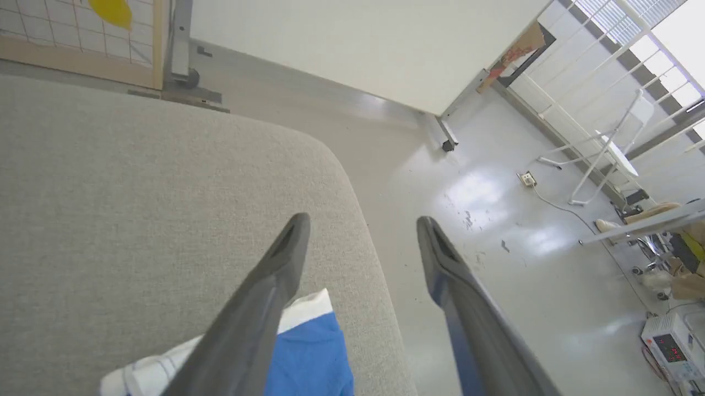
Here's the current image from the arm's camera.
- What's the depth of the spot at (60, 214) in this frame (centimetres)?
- 19.4 centimetres
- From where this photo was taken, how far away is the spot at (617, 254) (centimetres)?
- 173.0 centimetres
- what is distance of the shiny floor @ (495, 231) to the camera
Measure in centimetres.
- 121.3 centimetres
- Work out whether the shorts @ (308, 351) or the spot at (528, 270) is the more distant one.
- The spot at (528, 270)
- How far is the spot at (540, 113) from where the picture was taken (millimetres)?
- 2572 millimetres
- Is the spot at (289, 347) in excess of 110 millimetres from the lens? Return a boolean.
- True
